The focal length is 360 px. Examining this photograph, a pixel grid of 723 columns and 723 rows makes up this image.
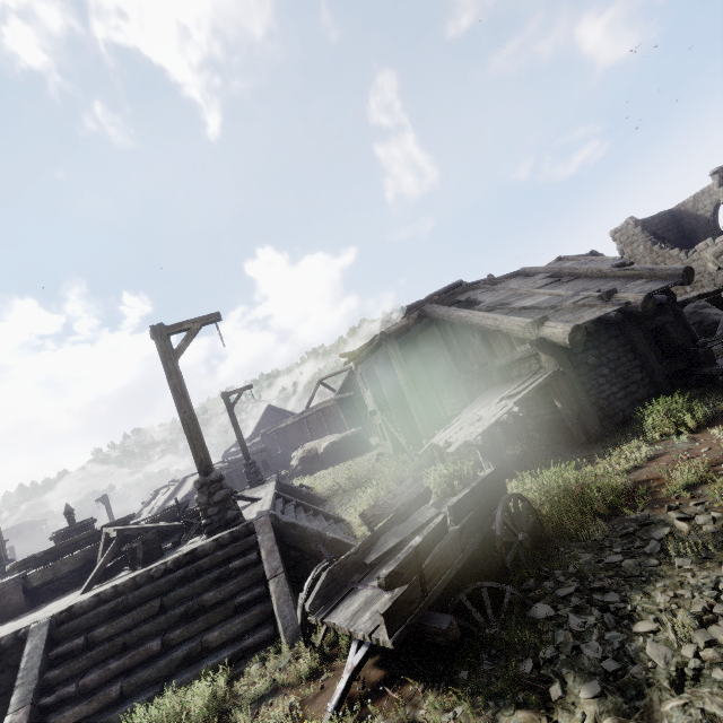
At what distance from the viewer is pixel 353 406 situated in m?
38.5

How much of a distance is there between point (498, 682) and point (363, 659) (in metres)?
1.48

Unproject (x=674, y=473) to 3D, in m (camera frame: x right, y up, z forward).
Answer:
(4.81, -1.73, 5.55)

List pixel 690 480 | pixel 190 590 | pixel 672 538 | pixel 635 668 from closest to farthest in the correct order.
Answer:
pixel 635 668
pixel 672 538
pixel 690 480
pixel 190 590

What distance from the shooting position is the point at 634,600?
11.6 ft

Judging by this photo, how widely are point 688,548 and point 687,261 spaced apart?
2663 cm

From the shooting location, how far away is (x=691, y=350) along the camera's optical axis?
10.4 meters

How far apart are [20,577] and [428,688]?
9.92 metres

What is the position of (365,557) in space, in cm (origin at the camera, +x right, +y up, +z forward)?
(6, -286, 528)

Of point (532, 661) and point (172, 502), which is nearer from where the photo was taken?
point (532, 661)

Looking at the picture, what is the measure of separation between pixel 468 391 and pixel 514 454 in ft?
12.3

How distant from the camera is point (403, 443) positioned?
15.8m

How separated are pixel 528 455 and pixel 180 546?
8.87m

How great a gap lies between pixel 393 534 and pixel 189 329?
251 inches

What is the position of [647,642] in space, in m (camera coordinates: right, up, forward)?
(2.37, -2.33, 2.99)

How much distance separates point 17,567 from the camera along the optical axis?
964 centimetres

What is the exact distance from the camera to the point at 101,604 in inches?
241

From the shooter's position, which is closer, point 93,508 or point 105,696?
point 105,696

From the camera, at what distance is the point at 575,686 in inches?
115

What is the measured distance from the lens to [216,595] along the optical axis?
5.99 meters

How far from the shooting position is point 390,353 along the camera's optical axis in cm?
1385

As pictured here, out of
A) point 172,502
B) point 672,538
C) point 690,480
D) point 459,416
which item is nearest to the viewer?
point 672,538

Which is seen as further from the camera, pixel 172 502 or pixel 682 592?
pixel 172 502
